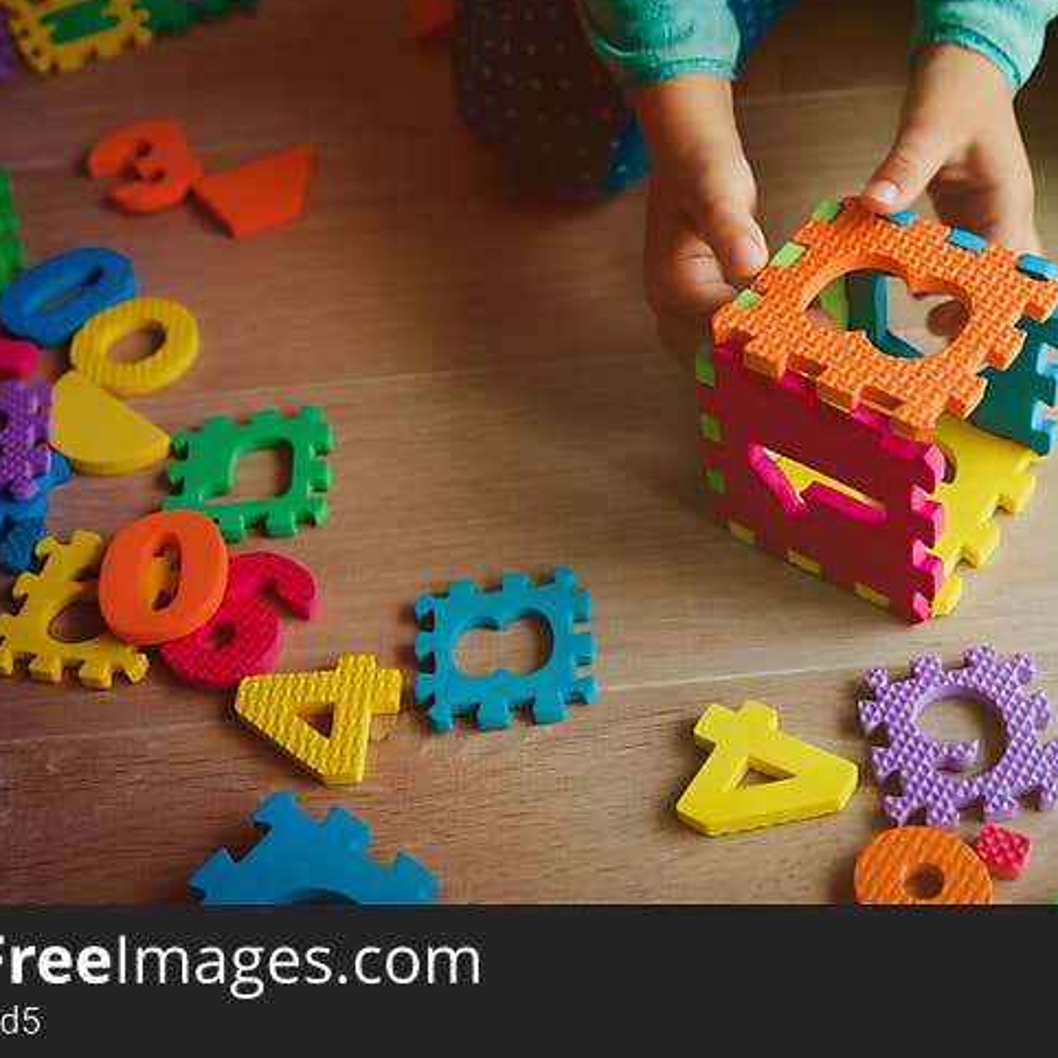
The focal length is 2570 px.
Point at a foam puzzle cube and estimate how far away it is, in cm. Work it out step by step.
Position in the image: (881, 407)
Endpoints: (815, 573), (951, 231)
Apparent size = √((951 - 815)² + (573 - 231)²) = 368 px
Real size ≈ 14.5 cm
Depth = focal length · real size / apparent size = 2570 · 14.5 / 368 = 101.3 cm
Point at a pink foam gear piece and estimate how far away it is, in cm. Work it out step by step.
Position in the image: (822, 505)
Endpoints: (701, 385), (942, 582)
Apparent size = √((942 - 701)² + (582 - 385)²) = 311 px
Real size ≈ 12.4 cm
Depth = focal length · real size / apparent size = 2570 · 12.4 / 311 = 102.5 cm
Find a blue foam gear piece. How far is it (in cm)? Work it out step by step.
Position in the image: (310, 863)
Endpoints: (207, 859), (437, 879)
Apparent size = √((437 - 207)² + (879 - 859)²) = 231 px
Real size ≈ 8.8 cm
Depth = focal length · real size / apparent size = 2570 · 8.8 / 231 = 97.9 cm
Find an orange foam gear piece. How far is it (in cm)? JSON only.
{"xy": [920, 271], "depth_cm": 100.5}
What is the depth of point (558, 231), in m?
1.230
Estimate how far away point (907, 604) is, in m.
1.043
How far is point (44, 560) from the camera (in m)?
1.093
